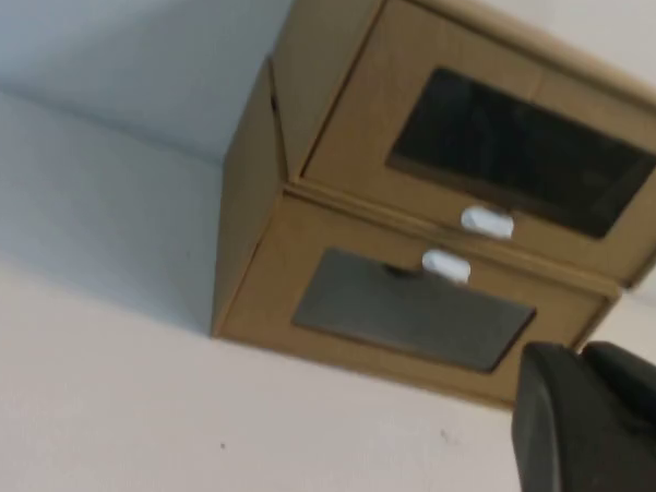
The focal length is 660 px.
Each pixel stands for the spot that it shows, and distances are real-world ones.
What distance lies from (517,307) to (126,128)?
430 mm

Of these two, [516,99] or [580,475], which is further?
[516,99]

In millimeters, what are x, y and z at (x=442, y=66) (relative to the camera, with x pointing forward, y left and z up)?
(408, -70, 110)

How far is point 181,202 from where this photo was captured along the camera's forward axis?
0.630 m

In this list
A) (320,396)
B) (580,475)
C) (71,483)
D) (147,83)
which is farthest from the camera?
(147,83)

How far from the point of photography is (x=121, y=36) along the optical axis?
25.32 inches

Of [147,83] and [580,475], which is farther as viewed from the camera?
[147,83]

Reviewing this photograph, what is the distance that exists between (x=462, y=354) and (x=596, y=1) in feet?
1.190

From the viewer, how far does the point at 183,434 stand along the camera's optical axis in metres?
0.400

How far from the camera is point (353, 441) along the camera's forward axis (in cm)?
44.9

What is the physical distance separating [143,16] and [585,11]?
0.419 m

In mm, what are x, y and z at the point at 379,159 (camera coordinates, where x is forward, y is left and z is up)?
(437, -34, 57)

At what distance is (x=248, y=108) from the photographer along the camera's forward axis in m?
0.671

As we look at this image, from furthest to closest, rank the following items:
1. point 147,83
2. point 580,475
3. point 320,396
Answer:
point 147,83 > point 320,396 > point 580,475

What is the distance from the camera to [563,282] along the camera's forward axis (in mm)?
500

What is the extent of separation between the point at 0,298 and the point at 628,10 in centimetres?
59.9

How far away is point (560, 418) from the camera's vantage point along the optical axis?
9.0 cm

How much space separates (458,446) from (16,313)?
318mm

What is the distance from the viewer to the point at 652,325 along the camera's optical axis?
0.801m

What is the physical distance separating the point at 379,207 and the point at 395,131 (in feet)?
0.182

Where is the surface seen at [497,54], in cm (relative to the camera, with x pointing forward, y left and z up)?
(40.6, -10.3, 11.7)

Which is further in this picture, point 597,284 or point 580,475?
point 597,284

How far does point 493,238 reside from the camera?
18.80 inches
